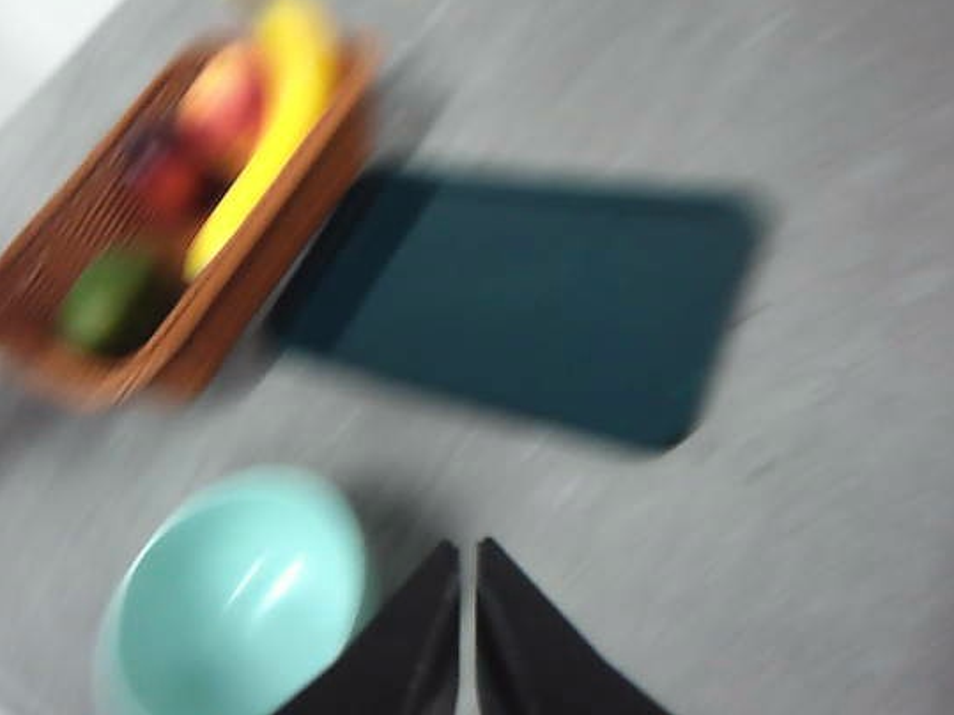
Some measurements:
- Give the two-axis move, ignoring depth, that centers the gripper on the bowl at (x=234, y=618).
- 11.1 cm to the left; 17.7 cm down
- Align with the tray at (x=531, y=296): left or right?
- right
- Report the distance the tray at (x=531, y=296) lies ahead of the fingertips along the gripper's heading.
- 31.4 cm
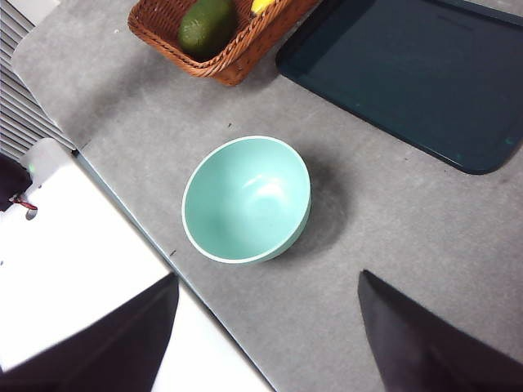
- Give the two-axis move, ignoring depth, that centers the gripper on the dark flat tray at (x=408, y=73).
- 14.0 cm to the right; 5.2 cm up
- Report the distance the dark flat tray at (x=408, y=73) lies ahead of the fingertips along the gripper's heading.
- 28.5 cm
